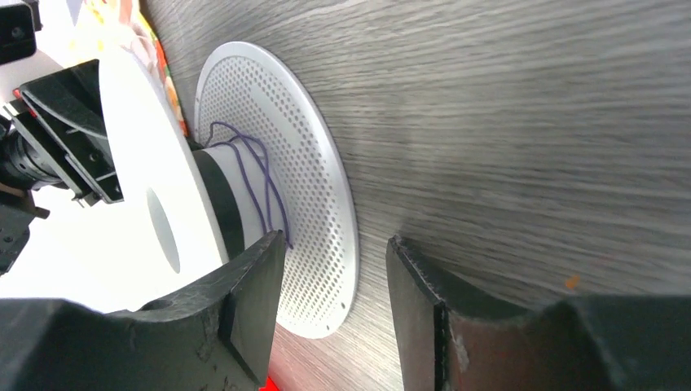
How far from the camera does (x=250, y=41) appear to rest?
0.635 feet

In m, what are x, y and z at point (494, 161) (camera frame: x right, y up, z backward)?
(0.047, 0.012, -0.107)

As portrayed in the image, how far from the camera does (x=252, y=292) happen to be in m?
0.097

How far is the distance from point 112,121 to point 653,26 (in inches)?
9.00

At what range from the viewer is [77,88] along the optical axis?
0.261 metres

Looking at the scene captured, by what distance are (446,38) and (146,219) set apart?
195 millimetres

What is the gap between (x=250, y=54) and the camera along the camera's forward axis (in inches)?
7.56

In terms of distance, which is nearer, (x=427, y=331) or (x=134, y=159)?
(x=427, y=331)

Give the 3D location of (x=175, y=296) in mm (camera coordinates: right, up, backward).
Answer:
(-39, -23, -83)

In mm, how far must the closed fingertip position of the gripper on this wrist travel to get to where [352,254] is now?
24

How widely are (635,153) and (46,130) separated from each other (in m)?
0.339

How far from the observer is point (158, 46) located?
0.305 meters

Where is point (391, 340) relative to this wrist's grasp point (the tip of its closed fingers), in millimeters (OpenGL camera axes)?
(28, -52, -24)

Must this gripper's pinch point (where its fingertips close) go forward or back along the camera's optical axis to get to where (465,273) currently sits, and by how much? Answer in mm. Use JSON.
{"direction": "back", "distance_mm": 22}

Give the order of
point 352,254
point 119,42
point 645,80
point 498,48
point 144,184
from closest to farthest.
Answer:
point 645,80 < point 498,48 < point 352,254 < point 144,184 < point 119,42

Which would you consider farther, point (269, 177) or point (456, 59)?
point (269, 177)

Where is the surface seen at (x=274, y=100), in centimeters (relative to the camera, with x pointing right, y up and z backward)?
(-3.5, 5.2, -18.4)

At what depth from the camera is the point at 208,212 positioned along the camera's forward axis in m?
0.130

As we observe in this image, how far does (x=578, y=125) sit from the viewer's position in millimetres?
88

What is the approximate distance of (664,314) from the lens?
34mm

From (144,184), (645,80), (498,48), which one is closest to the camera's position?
(645,80)

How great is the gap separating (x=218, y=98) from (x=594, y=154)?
213 mm

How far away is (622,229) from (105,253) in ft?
3.102

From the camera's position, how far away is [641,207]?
82 mm

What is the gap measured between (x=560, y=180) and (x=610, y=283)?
0.030 metres

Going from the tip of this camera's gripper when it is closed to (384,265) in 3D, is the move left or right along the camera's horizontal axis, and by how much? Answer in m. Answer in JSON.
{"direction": "right", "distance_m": 0.023}
